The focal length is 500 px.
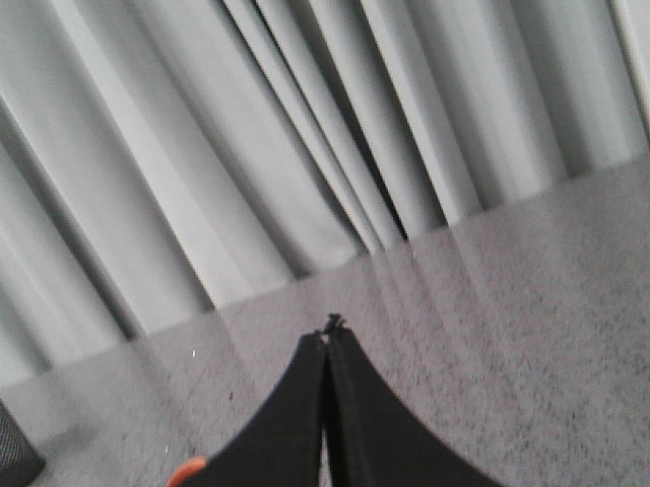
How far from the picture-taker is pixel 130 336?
2.579 feet

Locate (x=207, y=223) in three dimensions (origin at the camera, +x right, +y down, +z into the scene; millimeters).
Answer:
(-169, -13, 691)

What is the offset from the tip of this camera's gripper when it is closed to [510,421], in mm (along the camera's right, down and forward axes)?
(104, 77, 172)

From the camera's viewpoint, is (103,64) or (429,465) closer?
(429,465)

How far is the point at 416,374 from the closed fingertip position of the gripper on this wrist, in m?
0.272

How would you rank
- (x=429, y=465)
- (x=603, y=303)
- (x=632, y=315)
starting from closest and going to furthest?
1. (x=429, y=465)
2. (x=632, y=315)
3. (x=603, y=303)

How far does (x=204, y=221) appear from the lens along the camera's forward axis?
691 millimetres

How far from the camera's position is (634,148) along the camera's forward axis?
651 mm

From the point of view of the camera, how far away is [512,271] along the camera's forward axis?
472 mm

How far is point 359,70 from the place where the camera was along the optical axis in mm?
660

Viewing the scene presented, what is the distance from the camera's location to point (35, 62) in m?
0.682

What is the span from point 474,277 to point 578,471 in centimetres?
26.2

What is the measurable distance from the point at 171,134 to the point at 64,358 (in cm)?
41.8

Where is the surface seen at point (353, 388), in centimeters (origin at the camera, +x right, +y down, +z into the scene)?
(0.4, 2.7, 8.5)

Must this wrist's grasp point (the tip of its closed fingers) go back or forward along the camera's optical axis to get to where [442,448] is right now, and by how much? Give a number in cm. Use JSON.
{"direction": "back", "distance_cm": 4.9}

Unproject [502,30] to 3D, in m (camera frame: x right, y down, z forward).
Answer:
(0.217, -0.253, 0.628)

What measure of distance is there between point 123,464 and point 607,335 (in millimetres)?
392

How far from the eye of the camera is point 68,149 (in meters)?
0.692

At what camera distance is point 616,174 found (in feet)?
1.999

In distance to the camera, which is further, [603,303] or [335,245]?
[335,245]

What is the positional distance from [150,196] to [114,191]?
5.0 cm

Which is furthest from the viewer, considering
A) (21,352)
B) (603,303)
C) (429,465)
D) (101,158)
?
(21,352)

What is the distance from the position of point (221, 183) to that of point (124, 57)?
19.9 cm

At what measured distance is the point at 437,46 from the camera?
0.657 meters

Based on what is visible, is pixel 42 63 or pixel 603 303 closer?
pixel 603 303

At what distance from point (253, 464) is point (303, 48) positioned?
0.651 m

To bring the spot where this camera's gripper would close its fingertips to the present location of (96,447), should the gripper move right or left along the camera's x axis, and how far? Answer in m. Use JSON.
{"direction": "left", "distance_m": 0.220}
